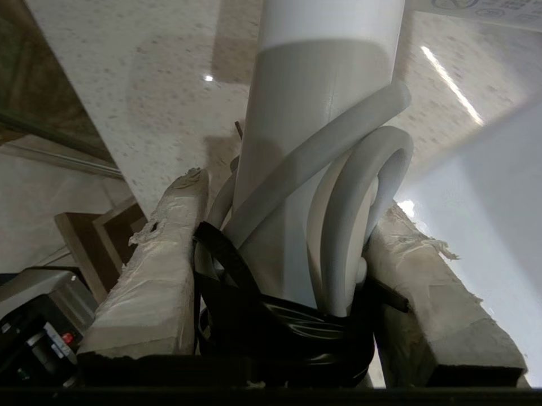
(1) From where this photo was taken, how far away is the point at column 43, row 164?
Solution: approx. 107.9 centimeters
(2) Compute the norm of the vector from the point at column 231, row 28 to the point at column 43, row 164.
Solution: approx. 104.3 centimeters
(3) If I'm looking through this camera, how far away is the point at column 67, row 185?
Solution: approx. 107.5 centimeters
